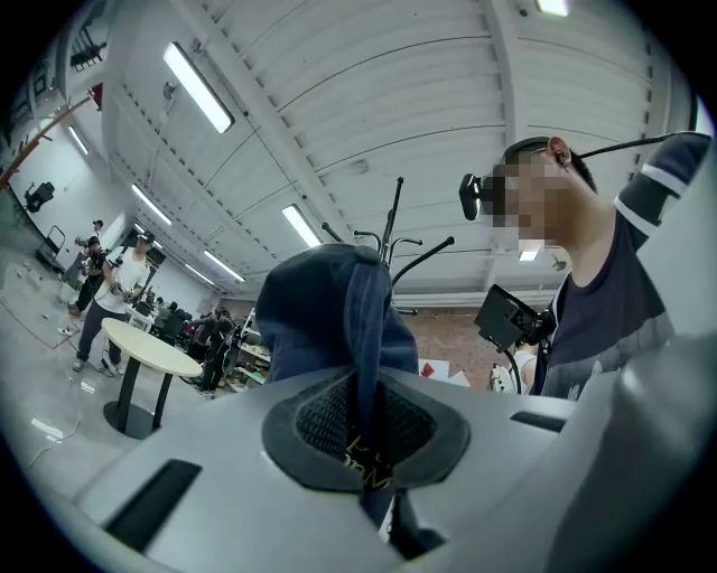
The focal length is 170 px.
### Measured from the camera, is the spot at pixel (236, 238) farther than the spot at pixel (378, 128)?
yes

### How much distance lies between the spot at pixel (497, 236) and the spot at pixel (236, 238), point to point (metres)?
4.27m

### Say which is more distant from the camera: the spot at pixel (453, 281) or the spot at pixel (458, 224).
the spot at pixel (453, 281)

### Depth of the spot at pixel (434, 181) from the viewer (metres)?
1.44m

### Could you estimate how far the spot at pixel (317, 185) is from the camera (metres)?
1.64m

